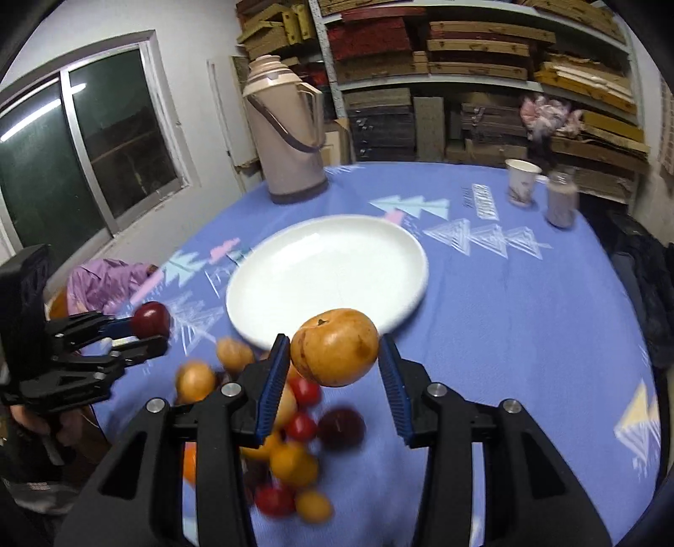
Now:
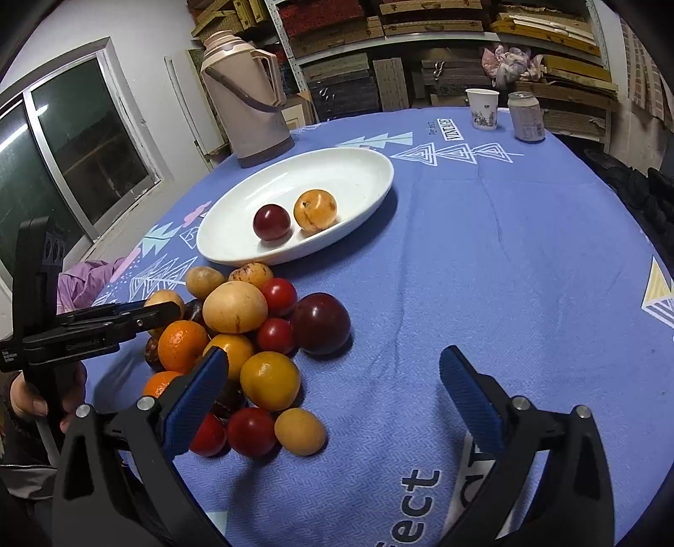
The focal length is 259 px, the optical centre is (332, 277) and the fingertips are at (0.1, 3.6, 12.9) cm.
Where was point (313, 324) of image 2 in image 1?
[336, 433]
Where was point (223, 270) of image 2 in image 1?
[252, 347]
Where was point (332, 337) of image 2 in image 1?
[350, 442]
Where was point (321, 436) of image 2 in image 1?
[330, 512]
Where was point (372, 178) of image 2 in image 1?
[403, 267]
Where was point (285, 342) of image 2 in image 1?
[309, 436]
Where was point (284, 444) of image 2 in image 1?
[301, 514]
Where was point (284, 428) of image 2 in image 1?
[302, 504]
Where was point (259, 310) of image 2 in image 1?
[289, 409]
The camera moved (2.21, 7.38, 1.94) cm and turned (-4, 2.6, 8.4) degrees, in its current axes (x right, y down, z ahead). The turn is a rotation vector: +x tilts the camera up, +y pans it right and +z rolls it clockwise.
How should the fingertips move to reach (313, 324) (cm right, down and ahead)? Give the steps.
In image 1: (336, 433)
Lens distortion: too large to triangulate
Depth ≈ 15.5 cm
Right of the camera = (x − centre x) × depth / focal length = (313 − 332) × 15.5 / 259 = -1.1 cm
Down from the camera = (y − centre y) × depth / focal length = (324 − 277) × 15.5 / 259 = 2.8 cm
From the fingertips = (right, down, depth) − fingertips = (-1.1, 2.8, 15.5) − (0.1, 3.6, 12.9) = (-1.2, -0.8, 2.6) cm
Between the fingers? no
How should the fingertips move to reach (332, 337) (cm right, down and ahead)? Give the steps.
In image 1: (350, 442)
Lens distortion: too large to triangulate
Depth ≈ 15.5 cm
Right of the camera = (x − centre x) × depth / focal length = (332 − 332) × 15.5 / 259 = 0.0 cm
Down from the camera = (y − centre y) × depth / focal length = (337 − 277) × 15.5 / 259 = 3.6 cm
From the fingertips = (right, down, depth) − fingertips = (0.0, 3.6, 15.5) − (0.1, 3.6, 12.9) = (-0.1, 0.0, 2.6) cm
Between the fingers? no
